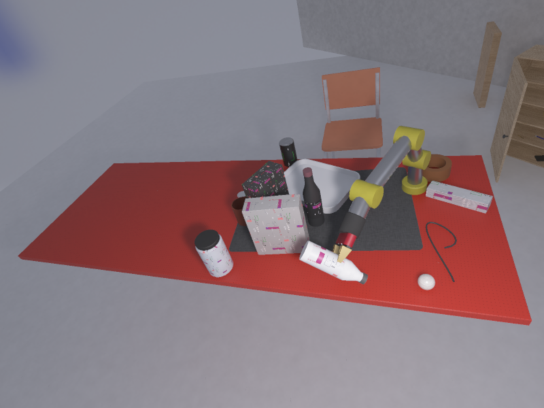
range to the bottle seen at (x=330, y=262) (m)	0.85
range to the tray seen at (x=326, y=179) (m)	1.33
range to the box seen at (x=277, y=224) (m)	1.00
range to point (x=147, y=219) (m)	1.41
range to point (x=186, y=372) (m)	1.83
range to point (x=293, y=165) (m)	1.43
